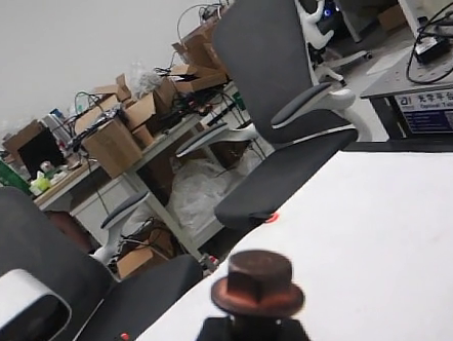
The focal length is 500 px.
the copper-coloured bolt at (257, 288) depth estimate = 10 cm
